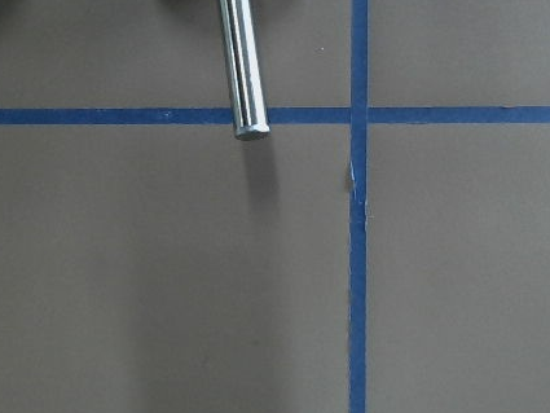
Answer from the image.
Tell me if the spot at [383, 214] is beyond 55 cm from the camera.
no
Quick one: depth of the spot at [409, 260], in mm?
358 mm
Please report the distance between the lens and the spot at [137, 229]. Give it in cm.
37.7 cm
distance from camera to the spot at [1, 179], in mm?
386 mm
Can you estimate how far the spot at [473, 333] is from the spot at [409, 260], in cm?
5.7 cm
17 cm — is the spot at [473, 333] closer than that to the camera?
no
